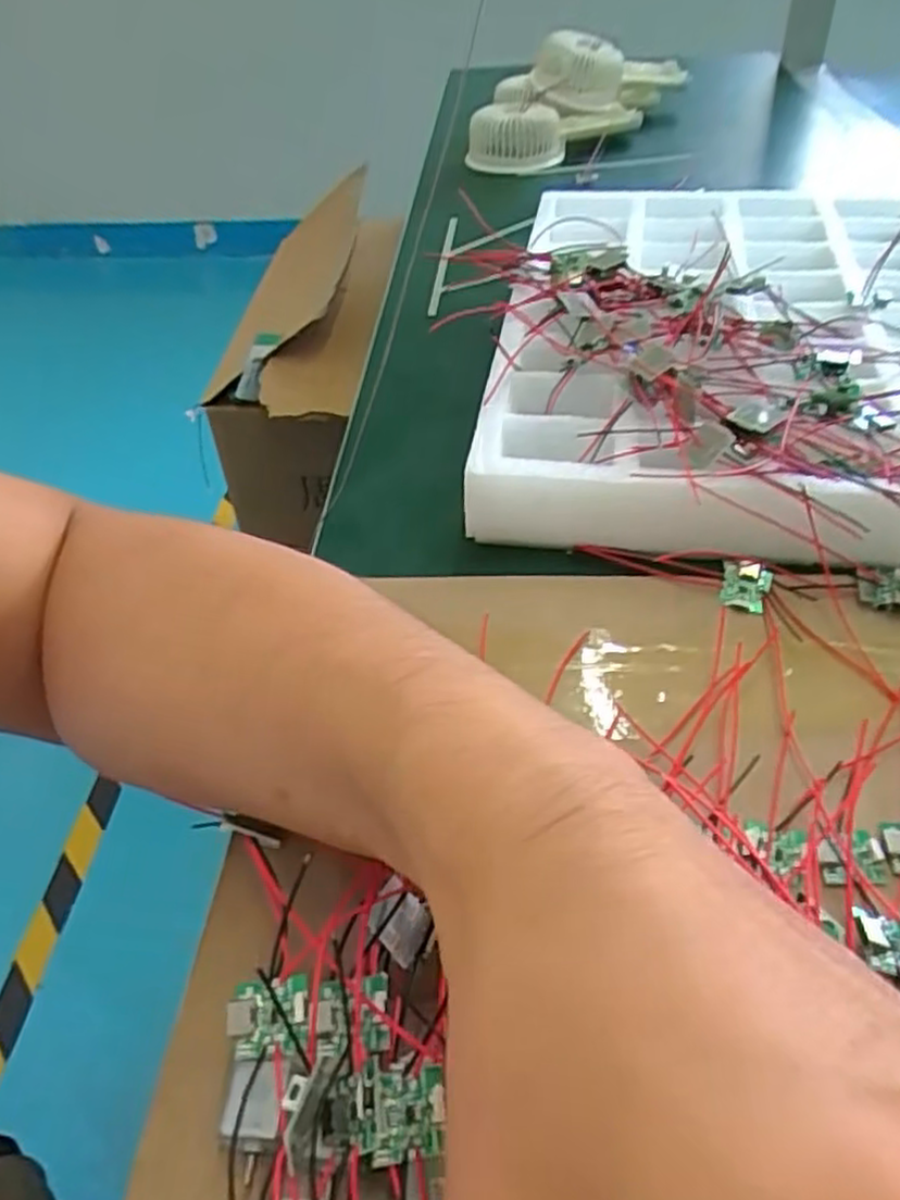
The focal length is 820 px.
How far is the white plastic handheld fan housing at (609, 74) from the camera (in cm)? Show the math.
Endpoints: (542, 43), (684, 87)
Real size ≈ 14.1 cm
Size in the image = sqrt((684 - 542)^2 + (87 - 43)^2) = 149 px
Distance = focal length * real size / size in the image = 820 * 14.1 / 149 = 77.6 cm
